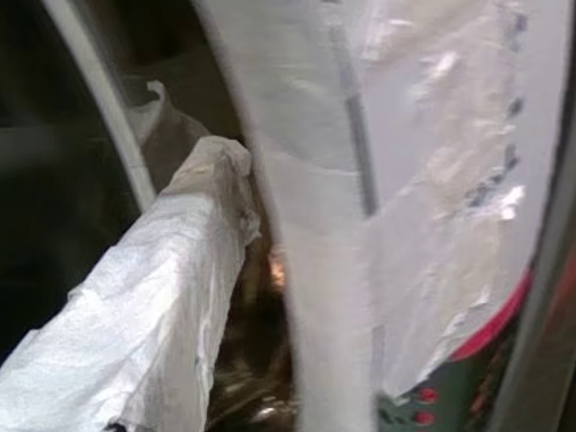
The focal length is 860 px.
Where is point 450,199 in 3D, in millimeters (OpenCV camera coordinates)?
(24, -3, 127)

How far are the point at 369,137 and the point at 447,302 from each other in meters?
0.043

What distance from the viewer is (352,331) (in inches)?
4.99

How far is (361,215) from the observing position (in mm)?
113

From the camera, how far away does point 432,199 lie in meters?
0.123

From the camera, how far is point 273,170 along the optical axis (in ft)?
0.359

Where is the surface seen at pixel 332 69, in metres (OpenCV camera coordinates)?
(0.005, -0.017, 0.097)

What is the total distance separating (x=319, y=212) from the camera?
0.369 feet

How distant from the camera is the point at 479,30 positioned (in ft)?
0.366

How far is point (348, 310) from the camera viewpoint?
0.406 feet

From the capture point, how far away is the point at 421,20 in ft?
0.335

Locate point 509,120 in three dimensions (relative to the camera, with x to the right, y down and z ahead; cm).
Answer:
(3.4, -1.5, 12.9)

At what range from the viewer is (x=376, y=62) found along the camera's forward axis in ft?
0.329
